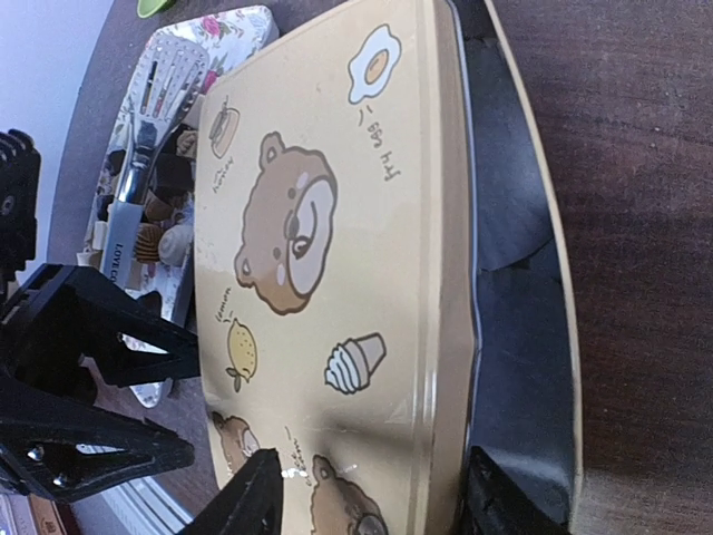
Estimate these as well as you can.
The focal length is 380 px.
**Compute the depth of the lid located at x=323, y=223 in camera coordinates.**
The depth is 0.098 metres.

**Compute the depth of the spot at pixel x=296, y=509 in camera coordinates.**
The depth is 0.105 metres.

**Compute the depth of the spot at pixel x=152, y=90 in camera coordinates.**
The depth is 0.193 metres.

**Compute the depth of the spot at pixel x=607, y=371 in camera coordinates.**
The depth is 0.111 metres.

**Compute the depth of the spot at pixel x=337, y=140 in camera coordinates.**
The depth is 0.096 metres.

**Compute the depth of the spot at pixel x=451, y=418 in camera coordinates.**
The depth is 0.076 metres.

